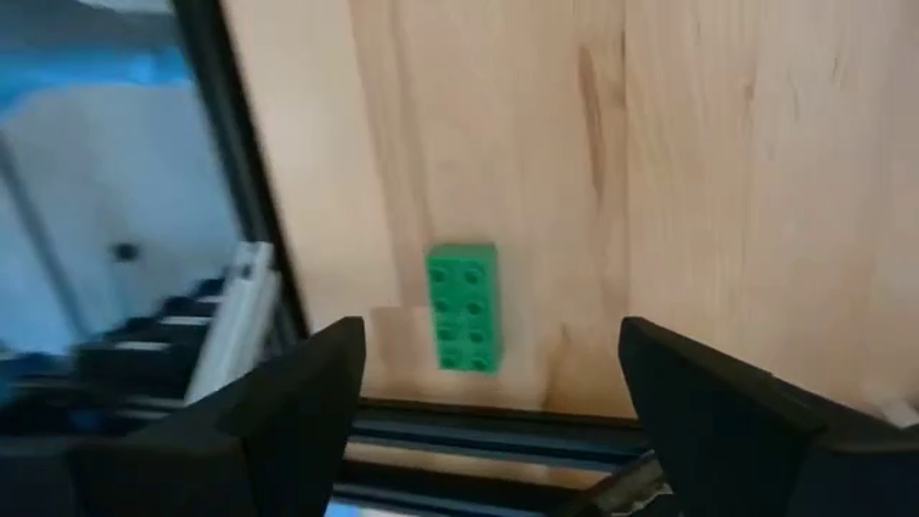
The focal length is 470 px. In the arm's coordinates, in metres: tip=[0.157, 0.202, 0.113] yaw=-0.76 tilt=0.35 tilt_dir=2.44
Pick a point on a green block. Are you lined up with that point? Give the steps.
Green block: at (461, 263)
Spot straight below the gripper: (566, 209)
Gap right in the picture ≈ -0.044 m
Gap up in the picture ≈ -0.026 m
Picture right, in the arm's axes = (cos(yaw), sin(yaw)) = (cos(-0.76), sin(-0.76)) = (0.725, -0.689)
Picture up, in the arm's axes = (-sin(yaw), cos(yaw)) = (0.689, 0.725)
Move = gap right × picture right + gap up × picture up = -0.044 × (0.725, -0.689) + (-0.026) × (0.689, 0.725) = (-0.050, 0.011) m
New position = tip + move = (0.157, 0.202) + (-0.050, 0.011) = (0.107, 0.213) m
Distance to move = √((-0.050)² + 0.011²) = 0.051 m
Lined up (within 0.02 m)? 0.051 ≥ 0.02, so no
